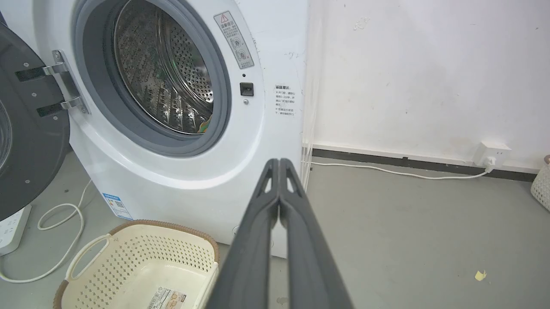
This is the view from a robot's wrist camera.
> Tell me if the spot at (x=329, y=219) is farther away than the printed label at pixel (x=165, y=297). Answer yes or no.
yes
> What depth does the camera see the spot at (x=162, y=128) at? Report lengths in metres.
0.554 metres
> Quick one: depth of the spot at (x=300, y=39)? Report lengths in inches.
10.8 inches
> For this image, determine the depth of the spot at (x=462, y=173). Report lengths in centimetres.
83.6 centimetres
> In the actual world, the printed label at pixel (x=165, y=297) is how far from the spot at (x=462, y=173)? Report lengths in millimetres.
1137 millimetres
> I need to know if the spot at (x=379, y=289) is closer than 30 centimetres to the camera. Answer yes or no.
no
